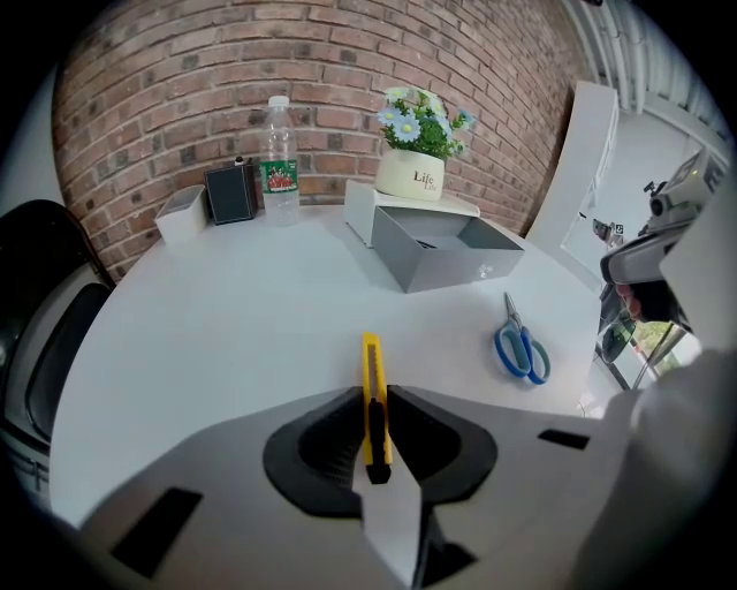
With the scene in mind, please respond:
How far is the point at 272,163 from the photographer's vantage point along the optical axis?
21.6 centimetres

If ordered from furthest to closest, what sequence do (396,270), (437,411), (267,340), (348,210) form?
1. (348,210)
2. (396,270)
3. (267,340)
4. (437,411)

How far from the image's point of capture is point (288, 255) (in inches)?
8.96

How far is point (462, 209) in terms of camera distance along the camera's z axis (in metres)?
0.30

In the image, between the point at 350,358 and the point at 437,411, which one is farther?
the point at 350,358

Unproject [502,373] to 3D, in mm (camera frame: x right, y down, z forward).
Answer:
(120, 70, 130)

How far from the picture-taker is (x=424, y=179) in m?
0.25

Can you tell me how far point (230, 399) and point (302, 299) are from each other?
0.354 feet

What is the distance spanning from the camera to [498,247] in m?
0.28

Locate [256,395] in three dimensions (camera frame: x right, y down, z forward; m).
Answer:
(-0.078, 0.066, 0.096)

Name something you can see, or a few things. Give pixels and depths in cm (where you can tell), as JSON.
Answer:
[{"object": "water bottle", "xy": [276, 160]}, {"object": "flower pot", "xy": [413, 173], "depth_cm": 24.3}, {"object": "white table", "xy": [230, 310], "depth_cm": 14.3}, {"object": "yellow utility knife", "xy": [372, 398]}, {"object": "white container", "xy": [181, 212]}, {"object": "small black box", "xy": [230, 194], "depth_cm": 26.5}]

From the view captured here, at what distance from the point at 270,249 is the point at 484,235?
15.23 inches

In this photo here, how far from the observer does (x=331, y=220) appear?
0.35 metres

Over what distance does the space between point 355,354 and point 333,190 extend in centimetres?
46.9

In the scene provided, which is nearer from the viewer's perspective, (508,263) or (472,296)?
(472,296)

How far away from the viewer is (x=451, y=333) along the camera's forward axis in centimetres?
16.0

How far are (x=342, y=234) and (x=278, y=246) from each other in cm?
11.2

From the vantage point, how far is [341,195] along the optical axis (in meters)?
0.45
